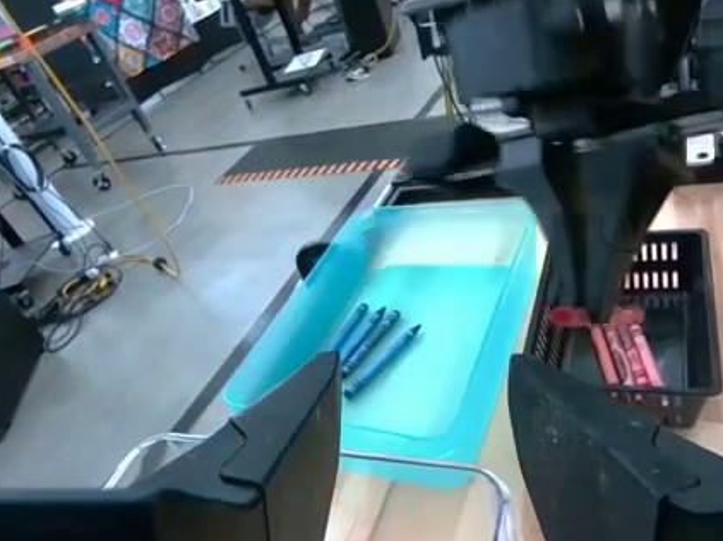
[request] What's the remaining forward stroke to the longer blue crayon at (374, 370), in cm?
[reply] 31.4 cm
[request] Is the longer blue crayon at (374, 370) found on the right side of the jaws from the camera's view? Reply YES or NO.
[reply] NO
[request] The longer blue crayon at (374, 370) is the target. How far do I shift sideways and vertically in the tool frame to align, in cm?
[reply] left: 1.3 cm; down: 17.3 cm
